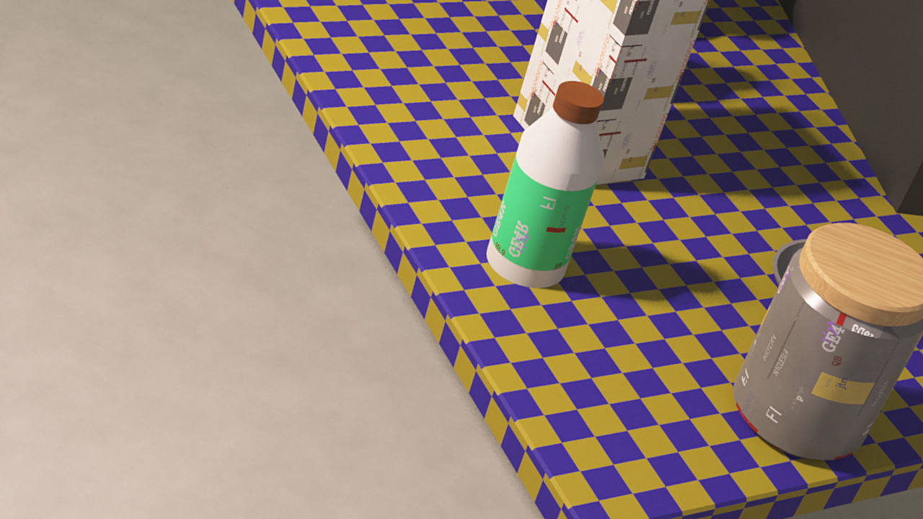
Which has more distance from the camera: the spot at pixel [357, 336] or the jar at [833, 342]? Probably the spot at pixel [357, 336].
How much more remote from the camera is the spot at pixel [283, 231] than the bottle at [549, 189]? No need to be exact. That's about 101 cm.
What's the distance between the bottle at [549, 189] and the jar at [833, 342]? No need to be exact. Straight line: 20 cm.
